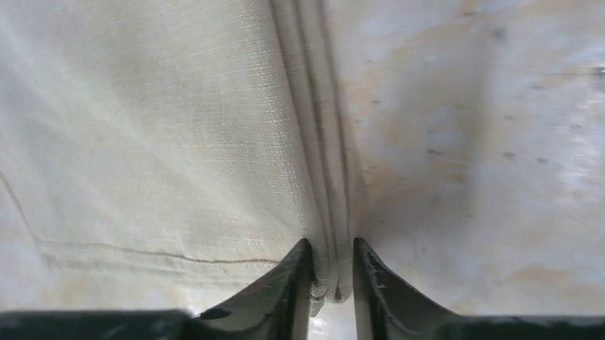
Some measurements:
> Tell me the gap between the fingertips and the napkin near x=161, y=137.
3.8 in.
